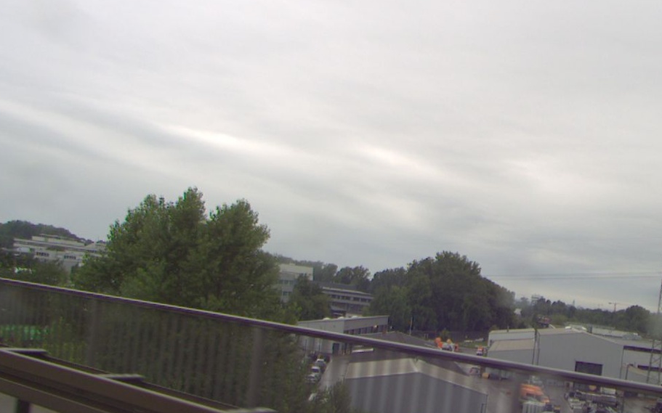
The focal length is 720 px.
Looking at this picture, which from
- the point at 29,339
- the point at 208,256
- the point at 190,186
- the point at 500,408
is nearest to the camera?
the point at 500,408

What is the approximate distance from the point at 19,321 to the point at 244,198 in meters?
32.9

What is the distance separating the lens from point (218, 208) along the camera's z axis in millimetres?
36965

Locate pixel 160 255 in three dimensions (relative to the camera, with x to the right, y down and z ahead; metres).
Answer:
(-8.09, 2.43, 37.23)

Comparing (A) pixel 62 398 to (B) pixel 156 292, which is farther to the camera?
(B) pixel 156 292

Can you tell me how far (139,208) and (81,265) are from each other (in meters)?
3.94

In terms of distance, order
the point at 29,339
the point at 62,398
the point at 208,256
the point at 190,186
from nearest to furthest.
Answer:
the point at 62,398 → the point at 29,339 → the point at 208,256 → the point at 190,186

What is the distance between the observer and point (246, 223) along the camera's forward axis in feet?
125

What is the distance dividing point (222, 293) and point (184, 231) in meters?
3.94

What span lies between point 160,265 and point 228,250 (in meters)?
3.30

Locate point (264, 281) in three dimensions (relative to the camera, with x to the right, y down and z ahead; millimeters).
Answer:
(-3168, 3588, 36244)

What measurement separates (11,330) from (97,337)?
1622 millimetres

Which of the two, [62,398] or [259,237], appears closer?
[62,398]

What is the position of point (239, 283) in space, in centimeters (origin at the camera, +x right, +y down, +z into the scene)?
(-440, 370, 3670)

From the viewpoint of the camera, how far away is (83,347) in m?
7.28

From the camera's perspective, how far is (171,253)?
37237 millimetres

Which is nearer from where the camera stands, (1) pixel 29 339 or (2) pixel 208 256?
(1) pixel 29 339

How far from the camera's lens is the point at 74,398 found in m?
4.93

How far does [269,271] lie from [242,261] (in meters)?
1.47

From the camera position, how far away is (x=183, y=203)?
38.3 metres

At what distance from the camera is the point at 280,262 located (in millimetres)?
37685

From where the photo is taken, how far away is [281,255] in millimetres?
37562

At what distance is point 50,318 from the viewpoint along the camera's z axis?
7.76 meters
